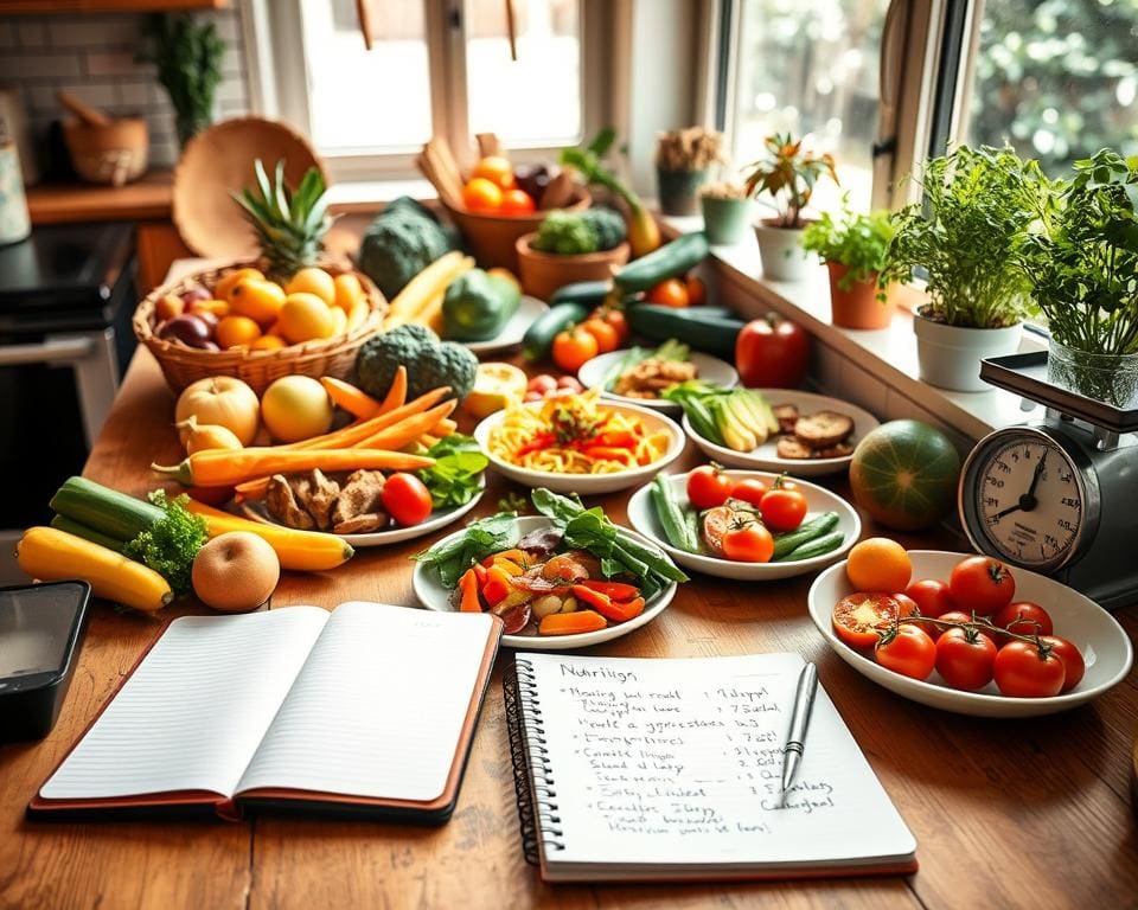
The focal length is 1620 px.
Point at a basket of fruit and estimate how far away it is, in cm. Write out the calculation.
Position in the image: (264, 301)
Edges: (160, 363), (345, 263)
Span in the image = √((345 − 160)² + (363 − 263)²) = 210 px
Real span ≈ 22.1 cm
Depth = focal length × real span ÷ span in the image = 1620 × 22.1 ÷ 210 = 170.5 cm
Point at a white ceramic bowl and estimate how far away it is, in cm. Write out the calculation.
Position in the image: (537, 641)
Edges: (411, 580), (658, 615)
Span in the image = √((658 − 411)² + (615 − 580)²) = 249 px
Real span ≈ 19.5 cm
Depth = focal length × real span ÷ span in the image = 1620 × 19.5 ÷ 249 = 126.9 cm
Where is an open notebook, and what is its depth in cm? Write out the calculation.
Position in the image: (288, 716)
Edges: (39, 790), (487, 677)
Span in the image = √((487 − 39)² + (790 − 677)²) = 462 px
Real span ≈ 32.2 cm
Depth = focal length × real span ÷ span in the image = 1620 × 32.2 ÷ 462 = 112.9 cm
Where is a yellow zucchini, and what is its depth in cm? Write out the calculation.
Position in the image: (91, 568)
Edges: (19, 542), (173, 598)
Span in the image = √((173 − 19)² + (598 − 542)²) = 164 px
Real span ≈ 13.0 cm
Depth = focal length × real span ÷ span in the image = 1620 × 13.0 ÷ 164 = 128.4 cm
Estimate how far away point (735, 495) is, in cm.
140.2
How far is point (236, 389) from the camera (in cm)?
156.0
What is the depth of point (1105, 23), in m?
1.438
